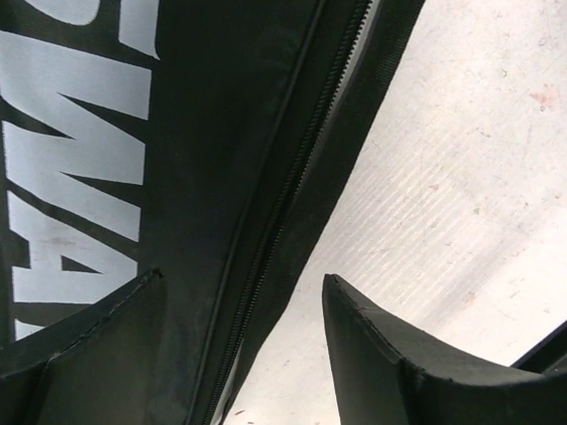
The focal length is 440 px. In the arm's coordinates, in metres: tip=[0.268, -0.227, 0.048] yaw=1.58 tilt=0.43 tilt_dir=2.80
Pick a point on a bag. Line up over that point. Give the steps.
Bag: at (109, 131)
Spot straight below the gripper: (230, 230)
Offset right in the picture ≈ -0.043 m
Offset up in the picture ≈ 0.044 m
Picture right, in the arm's axes = (cos(yaw), sin(yaw)) = (cos(1.58), sin(1.58)) = (-0.009, 1.000)
Picture up, in the arm's axes = (-sin(yaw), cos(yaw)) = (-1.000, -0.009)
Move = offset right * picture right + offset up * picture up = -0.043 * (-0.009, 1.000) + 0.044 * (-1.000, -0.009) = (-0.044, -0.043) m
Target = tip + move = (0.268, -0.227) + (-0.044, -0.043) = (0.224, -0.270) m
Length of the move = sqrt((-0.044)^2 + (-0.043)^2) = 0.062 m
Lined up before moving (within 0.02 m)? 0.062 >= 0.02, so no
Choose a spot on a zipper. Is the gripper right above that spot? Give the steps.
Zipper: at (342, 59)
Spot straight below the gripper: (230, 230)
Offset right in the picture ≈ 0.042 m
Offset up in the picture ≈ 0.068 m
Picture right, in the arm's axes = (cos(yaw), sin(yaw)) = (cos(1.58), sin(1.58)) = (-0.009, 1.000)
Picture up, in the arm's axes = (-sin(yaw), cos(yaw)) = (-1.000, -0.009)
Move = offset right * picture right + offset up * picture up = 0.042 * (-0.009, 1.000) + 0.068 * (-1.000, -0.009) = (-0.068, 0.041) m
Target = tip + move = (0.268, -0.227) + (-0.068, 0.041) = (0.200, -0.186) m
Length of the move = sqrt((-0.068)^2 + 0.041^2) = 0.079 m
Lined up (within 0.02 m)? 0.079 >= 0.02, so no
